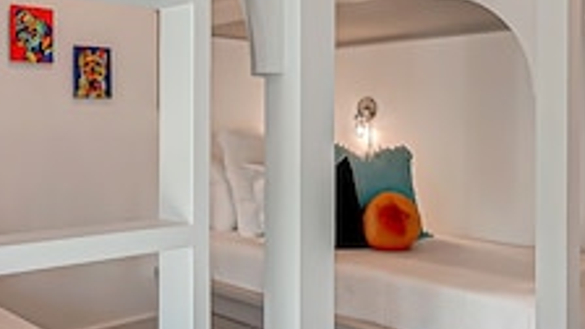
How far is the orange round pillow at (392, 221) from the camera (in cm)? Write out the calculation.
Opposite edges: (392, 191), (392, 251)
Actual span ≈ 25.5 cm
Span in pixels = 251 - 191 = 60 px
Focal length ≈ 660 px
Distance = focal length · actual span / span in pixels = 660 · 25.5 / 60 = 280.5 cm
